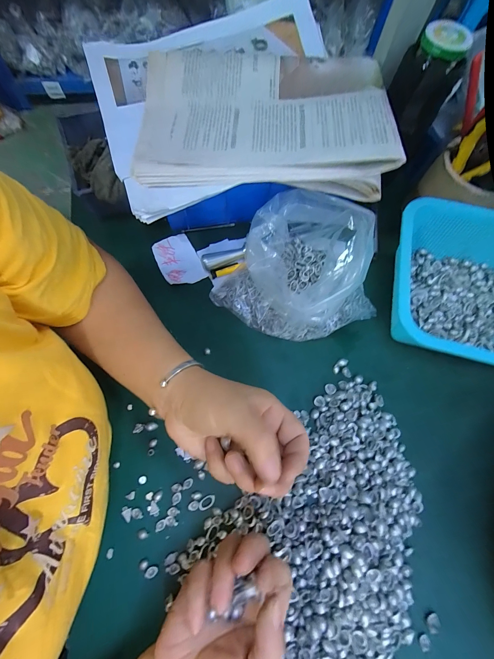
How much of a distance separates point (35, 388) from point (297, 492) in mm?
250

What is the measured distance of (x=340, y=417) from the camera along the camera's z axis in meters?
0.305

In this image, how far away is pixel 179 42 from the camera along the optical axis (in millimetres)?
365

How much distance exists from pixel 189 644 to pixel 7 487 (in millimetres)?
165

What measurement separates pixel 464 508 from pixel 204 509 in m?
0.281

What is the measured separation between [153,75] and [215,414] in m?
0.407

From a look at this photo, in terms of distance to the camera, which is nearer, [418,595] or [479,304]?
[418,595]

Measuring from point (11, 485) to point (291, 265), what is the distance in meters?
0.309

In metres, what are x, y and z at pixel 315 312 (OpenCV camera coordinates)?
(0.081, -0.020, 0.326)

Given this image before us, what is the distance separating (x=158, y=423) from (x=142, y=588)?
5.59 inches

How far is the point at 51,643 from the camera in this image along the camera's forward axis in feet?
0.591

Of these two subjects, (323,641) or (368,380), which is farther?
(368,380)

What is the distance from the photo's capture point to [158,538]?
26.6 centimetres

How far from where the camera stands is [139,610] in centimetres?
24.6

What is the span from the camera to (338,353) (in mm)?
338

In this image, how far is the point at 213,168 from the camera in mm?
292

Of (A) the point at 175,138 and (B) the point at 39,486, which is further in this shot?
(A) the point at 175,138

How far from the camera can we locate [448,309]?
0.352 meters

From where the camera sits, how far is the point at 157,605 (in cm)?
24.7

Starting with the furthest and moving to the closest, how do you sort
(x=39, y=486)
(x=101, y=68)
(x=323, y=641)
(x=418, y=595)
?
(x=101, y=68) > (x=418, y=595) > (x=323, y=641) > (x=39, y=486)

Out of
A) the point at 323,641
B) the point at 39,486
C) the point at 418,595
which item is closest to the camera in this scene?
the point at 39,486

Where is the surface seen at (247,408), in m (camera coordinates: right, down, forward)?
(0.000, 0.055, 0.190)

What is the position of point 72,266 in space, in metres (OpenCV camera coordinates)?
(-0.136, -0.049, 0.214)
